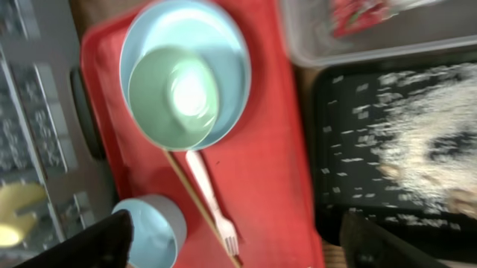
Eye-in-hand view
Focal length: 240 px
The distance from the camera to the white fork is 13.3 in.
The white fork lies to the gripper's left.
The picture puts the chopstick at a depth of 13.6 in.
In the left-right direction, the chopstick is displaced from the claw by 1.8 in left.
